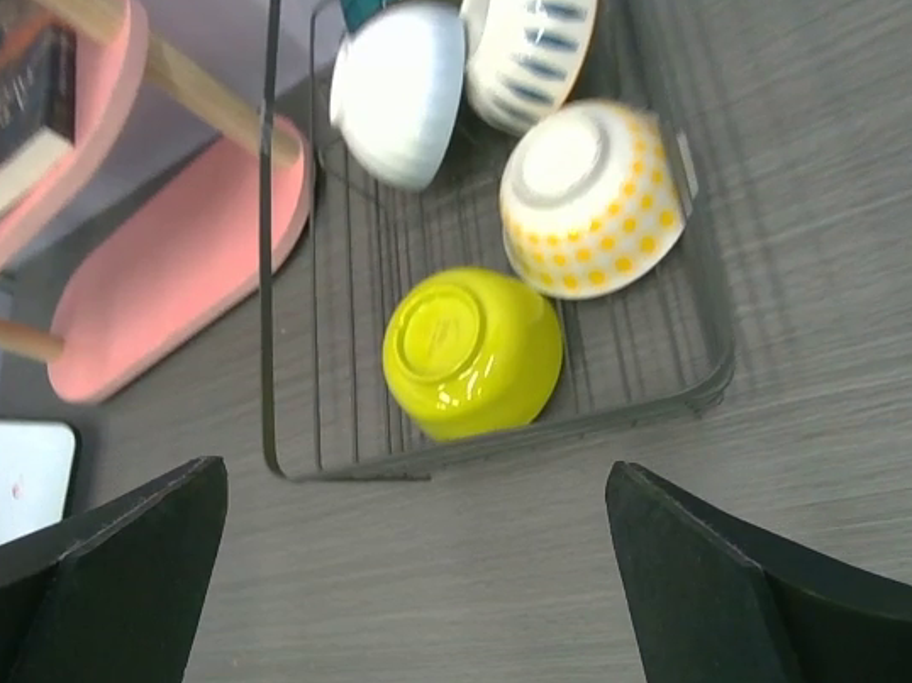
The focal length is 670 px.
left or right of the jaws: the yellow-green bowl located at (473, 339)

right

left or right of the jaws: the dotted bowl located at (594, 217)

right

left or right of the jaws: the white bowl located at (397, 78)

left

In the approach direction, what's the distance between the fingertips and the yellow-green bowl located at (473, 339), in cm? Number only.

17

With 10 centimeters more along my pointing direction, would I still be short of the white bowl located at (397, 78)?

Yes.

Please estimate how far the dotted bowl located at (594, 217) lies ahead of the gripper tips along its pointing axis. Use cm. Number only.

21

